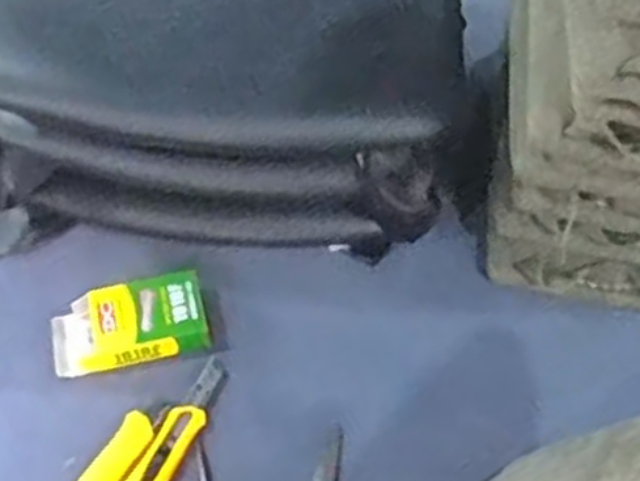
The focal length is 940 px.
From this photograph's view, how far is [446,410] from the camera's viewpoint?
0.899 meters

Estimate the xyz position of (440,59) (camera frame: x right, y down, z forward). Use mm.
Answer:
(125, -189, 973)

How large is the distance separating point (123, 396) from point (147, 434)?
5.9 centimetres

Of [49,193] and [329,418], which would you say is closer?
[329,418]

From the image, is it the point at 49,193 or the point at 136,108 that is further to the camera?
the point at 49,193

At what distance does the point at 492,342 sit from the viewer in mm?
925

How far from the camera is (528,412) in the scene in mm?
896

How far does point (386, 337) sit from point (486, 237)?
160mm

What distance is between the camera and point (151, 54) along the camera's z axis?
88.5 cm

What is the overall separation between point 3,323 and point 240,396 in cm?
28.2

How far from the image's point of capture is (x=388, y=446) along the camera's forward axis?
893 millimetres

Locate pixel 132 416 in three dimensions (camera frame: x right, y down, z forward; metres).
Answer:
(-0.186, 0.173, 0.934)

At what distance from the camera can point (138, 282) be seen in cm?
102.6

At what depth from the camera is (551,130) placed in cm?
80.0

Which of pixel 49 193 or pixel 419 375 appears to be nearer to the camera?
pixel 419 375

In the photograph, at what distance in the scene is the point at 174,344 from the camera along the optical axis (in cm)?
96.6

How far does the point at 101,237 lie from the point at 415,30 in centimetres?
42.9

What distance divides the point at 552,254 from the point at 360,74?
26.5cm

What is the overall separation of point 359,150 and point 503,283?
21.1 centimetres

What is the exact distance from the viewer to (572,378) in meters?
0.904

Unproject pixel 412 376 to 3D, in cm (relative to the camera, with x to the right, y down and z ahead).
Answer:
(9.0, 13.2, 92.6)
